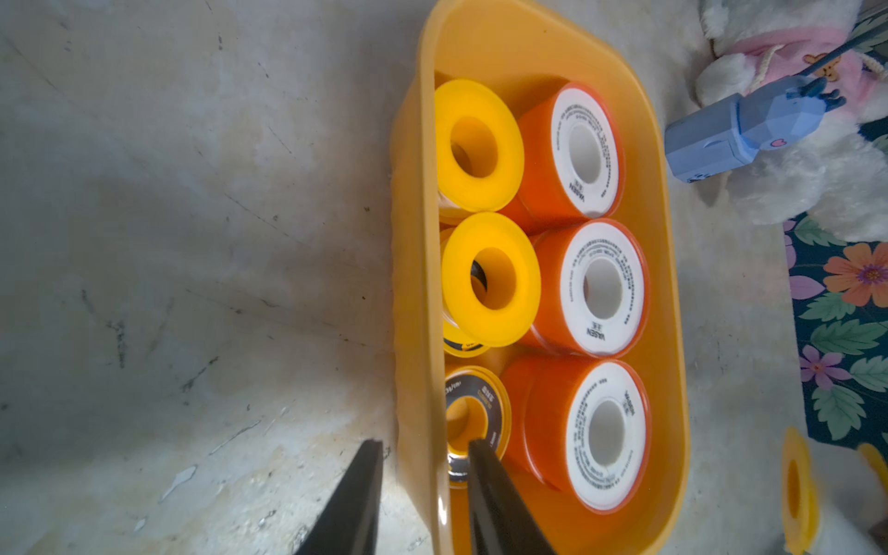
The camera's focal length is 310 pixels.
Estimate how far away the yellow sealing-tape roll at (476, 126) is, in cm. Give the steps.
Physical size ≈ 5.7 cm
Opposite edges: (477, 82), (482, 211)
Size in pixels = √((482 - 477)² + (211 - 82)²) = 129 px
Distance = focal length · physical size / size in pixels = 310 · 5.7 / 129 = 13.7 cm
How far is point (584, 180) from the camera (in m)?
0.181
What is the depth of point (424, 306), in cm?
10.1
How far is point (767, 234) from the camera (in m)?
0.443
